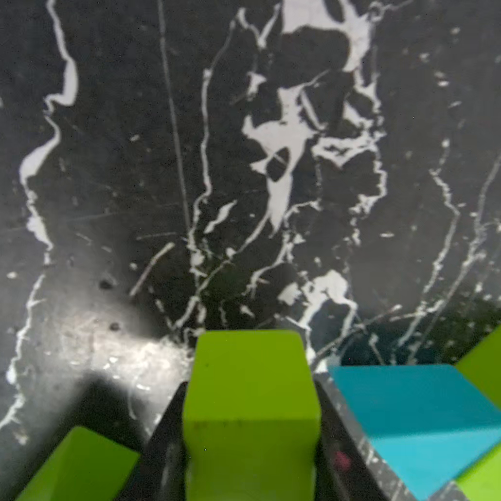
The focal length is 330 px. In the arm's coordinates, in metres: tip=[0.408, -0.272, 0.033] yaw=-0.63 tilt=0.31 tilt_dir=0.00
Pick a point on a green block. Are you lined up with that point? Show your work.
Green block: at (248, 414)
Spot straight below the gripper: (252, 401)
Gap right in the image ≈ -0.006 m
Gap up in the image ≈ 0.020 m, after correcting for the viewing angle (in raw pixels, the point is below the landing spot)
Image right, in the arm's axes = (cos(yaw), sin(yaw)) = (cos(-0.63), sin(-0.63)) = (0.808, -0.589)
Image up, in the arm's axes = (-sin(yaw), cos(yaw)) = (0.589, 0.808)
Move = gap right · image right + gap up · image up = -0.006 · (0.808, -0.589) + 0.020 · (0.589, 0.808) = (0.007, 0.020) m
Goal = tip + move = (0.408, -0.272) + (0.007, 0.020) = (0.415, -0.252) m
Distance to move = √(0.007² + 0.020²) = 0.021 m
Lined up (within 0.02 m)? 0.021 ≥ 0.02, so no
